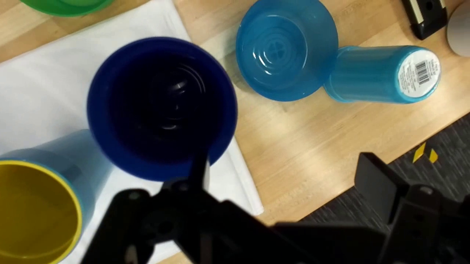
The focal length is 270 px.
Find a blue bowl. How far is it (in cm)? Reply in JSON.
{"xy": [288, 33], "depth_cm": 34.2}
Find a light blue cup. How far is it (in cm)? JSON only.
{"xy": [384, 74], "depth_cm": 26.3}
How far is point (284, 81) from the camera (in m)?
0.35
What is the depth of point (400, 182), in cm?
12.5
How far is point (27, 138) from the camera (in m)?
0.32
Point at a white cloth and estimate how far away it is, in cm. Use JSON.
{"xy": [46, 77], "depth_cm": 30.5}
